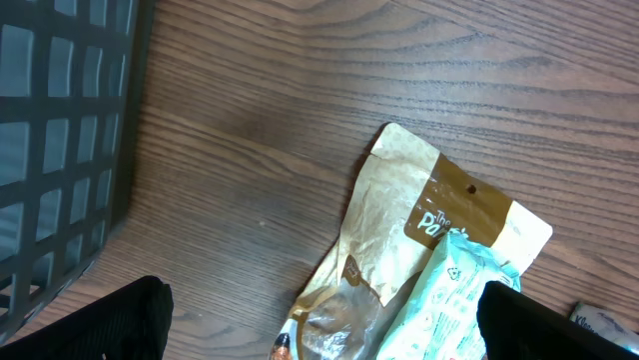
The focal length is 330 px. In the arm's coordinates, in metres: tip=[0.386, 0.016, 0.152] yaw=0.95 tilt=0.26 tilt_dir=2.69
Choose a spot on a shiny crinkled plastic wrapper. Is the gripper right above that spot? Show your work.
Shiny crinkled plastic wrapper: pixel (417, 199)
Going straight down, the gripper lands at: (328, 185)
Offset right in the picture ≈ 0.061 m
Offset up in the picture ≈ -0.003 m
Picture right, in the arm's axes = (cos(yaw), sin(yaw)) = (cos(0.95), sin(0.95)) = (0.582, 0.813)
Picture up, in the arm's axes = (-sin(yaw), cos(yaw)) = (-0.813, 0.582)
Move = offset right × picture right + offset up × picture up = 0.061 × (0.582, 0.813) + (-0.003) × (-0.813, 0.582) = (0.038, 0.048) m
Target = tip + move = (0.386, 0.016) + (0.038, 0.048) = (0.424, 0.064) m
Distance to move = √(0.038² + 0.048²) = 0.061 m
Lined up (within 0.02 m)? 0.061 ≥ 0.02, so no
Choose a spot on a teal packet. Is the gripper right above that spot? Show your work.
Teal packet: pixel (433, 333)
Going straight down, the gripper lands at: (328, 185)
Offset right in the picture ≈ 0.073 m
Offset up in the picture ≈ -0.089 m
Picture right, in the arm's axes = (cos(yaw), sin(yaw)) = (cos(0.95), sin(0.95)) = (0.582, 0.813)
Picture up, in the arm's axes = (-sin(yaw), cos(yaw)) = (-0.813, 0.582)
Move = offset right × picture right + offset up × picture up = 0.073 × (0.582, 0.813) + (-0.089) × (-0.813, 0.582) = (0.115, 0.008) m
Target = tip + move = (0.386, 0.016) + (0.115, 0.008) = (0.501, 0.024) m
Distance to move = √(0.115² + 0.008²) = 0.115 m
Lined up (within 0.02 m)? 0.115 ≥ 0.02, so no
